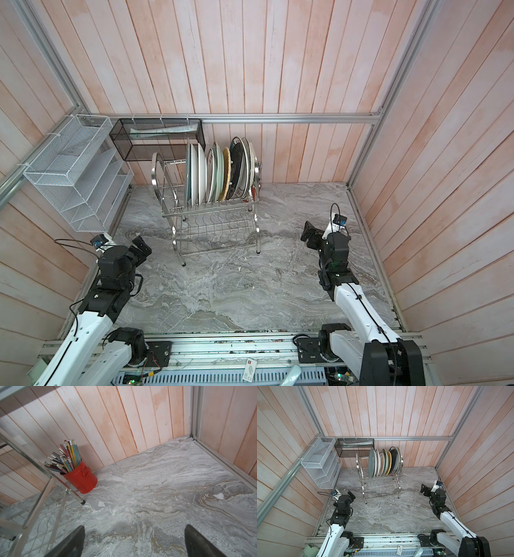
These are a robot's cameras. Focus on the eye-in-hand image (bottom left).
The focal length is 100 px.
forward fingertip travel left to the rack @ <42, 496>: 0.140 m
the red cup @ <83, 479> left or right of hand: Left
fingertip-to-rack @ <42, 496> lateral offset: 0.223 m left
